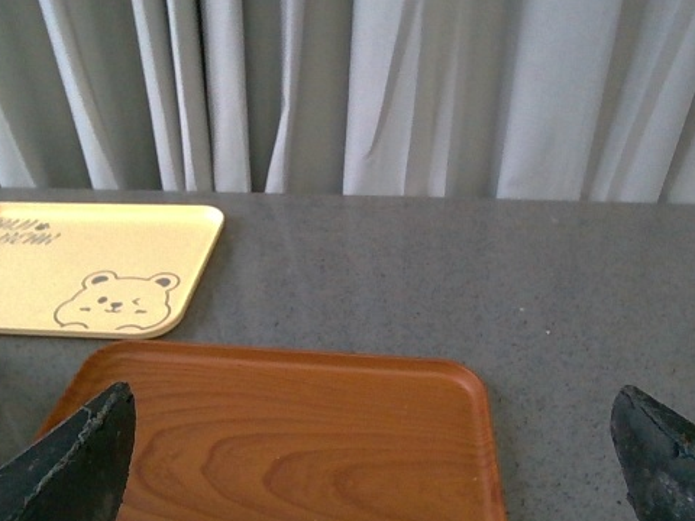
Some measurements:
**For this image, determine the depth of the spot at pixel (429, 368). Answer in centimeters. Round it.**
44 centimeters.

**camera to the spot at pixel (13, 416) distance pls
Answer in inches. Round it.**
16 inches.

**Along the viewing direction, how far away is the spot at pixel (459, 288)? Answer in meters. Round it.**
0.54 meters.

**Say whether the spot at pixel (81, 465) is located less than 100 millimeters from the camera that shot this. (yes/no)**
Yes.

